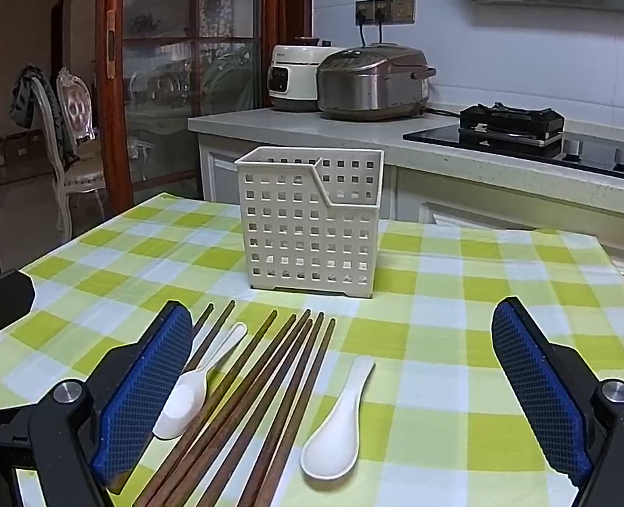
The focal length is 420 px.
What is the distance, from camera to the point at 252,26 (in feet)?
5.050

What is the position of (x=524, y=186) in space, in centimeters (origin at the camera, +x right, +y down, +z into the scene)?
(34.7, -10.2, 61.7)

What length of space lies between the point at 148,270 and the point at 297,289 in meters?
0.203

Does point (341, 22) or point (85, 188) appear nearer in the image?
point (341, 22)

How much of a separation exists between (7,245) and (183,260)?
2667mm

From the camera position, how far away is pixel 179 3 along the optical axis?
1.257 meters

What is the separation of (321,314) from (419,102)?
91.7 centimetres

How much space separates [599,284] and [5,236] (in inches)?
131.57

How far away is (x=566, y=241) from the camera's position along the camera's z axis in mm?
570

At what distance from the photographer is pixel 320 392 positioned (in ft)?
1.083

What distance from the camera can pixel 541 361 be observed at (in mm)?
87

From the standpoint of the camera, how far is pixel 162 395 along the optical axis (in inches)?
3.98

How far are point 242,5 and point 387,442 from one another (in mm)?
1665

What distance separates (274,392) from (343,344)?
88 mm

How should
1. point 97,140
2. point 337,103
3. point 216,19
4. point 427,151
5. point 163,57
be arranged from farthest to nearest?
point 97,140
point 216,19
point 163,57
point 337,103
point 427,151

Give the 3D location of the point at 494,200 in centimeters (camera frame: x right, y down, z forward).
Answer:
(32.0, -8.8, 68.4)

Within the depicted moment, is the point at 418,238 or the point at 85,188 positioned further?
the point at 85,188

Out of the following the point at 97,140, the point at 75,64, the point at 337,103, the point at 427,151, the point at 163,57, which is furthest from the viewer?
the point at 75,64

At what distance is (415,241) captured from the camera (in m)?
0.595

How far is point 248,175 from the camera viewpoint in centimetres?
42.2

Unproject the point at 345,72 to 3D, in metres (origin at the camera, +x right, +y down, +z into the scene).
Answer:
(0.087, -0.480, 1.043)

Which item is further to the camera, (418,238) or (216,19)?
(216,19)

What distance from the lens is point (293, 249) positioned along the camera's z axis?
0.449 metres
